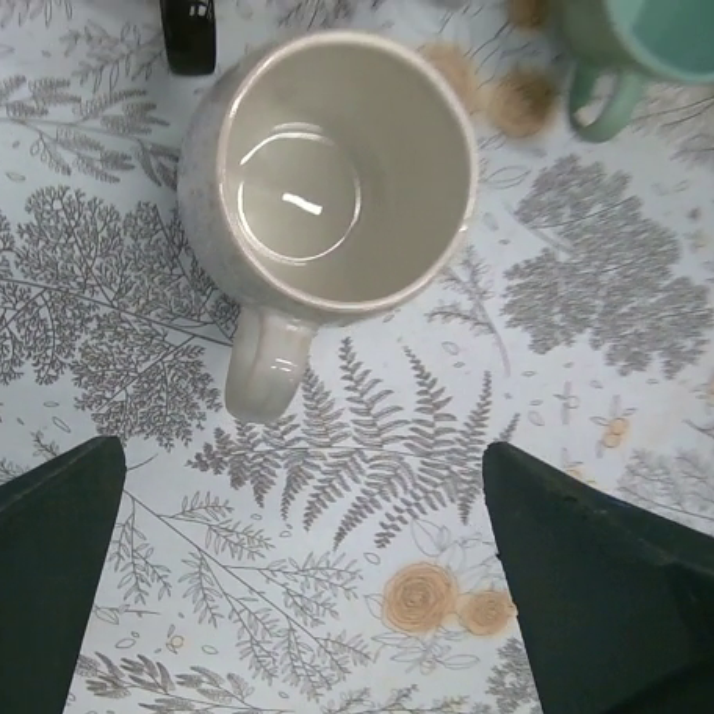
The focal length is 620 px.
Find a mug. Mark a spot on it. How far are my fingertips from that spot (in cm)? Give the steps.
Where the fingertips would meet: pixel (301, 455), depth ≈ 14.9 cm
Mug: pixel (328, 176), depth ≈ 25.7 cm
Forward = object depth - fingertip depth = 25.7 - 14.9 = 10.8 cm
Right of the fingertips ≈ 1.0 cm
Down from the fingertips ≈ -10.4 cm
Straight-line distance = √(forward² + right² + down²) = √(10.8² + 1.0² + (-10.4)²) = 15.0 cm
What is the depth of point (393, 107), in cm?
19.3
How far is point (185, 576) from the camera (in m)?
0.284
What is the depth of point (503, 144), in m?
0.269
